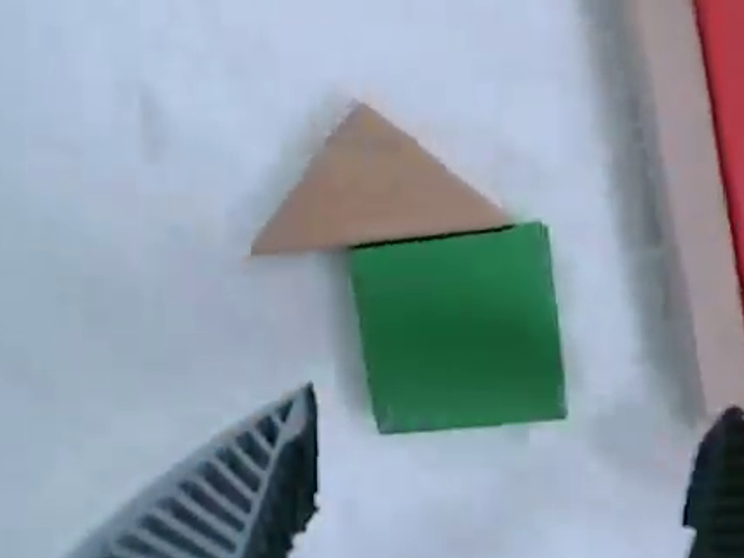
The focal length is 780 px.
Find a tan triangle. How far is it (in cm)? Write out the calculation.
Location: (373, 187)
Endpoints: (363, 104), (382, 242)
Span in pixels = sqrt((382 - 363)^2 + (242 - 104)^2) = 139 px
Actual span ≈ 2.5 cm
Distance from the camera = focal length * actual span / span in pixels = 780 * 2.5 / 139 = 14.0 cm
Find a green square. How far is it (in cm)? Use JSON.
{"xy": [460, 325], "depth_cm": 14.2}
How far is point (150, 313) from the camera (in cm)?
15.6
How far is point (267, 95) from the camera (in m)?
0.147
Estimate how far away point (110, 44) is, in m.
0.148
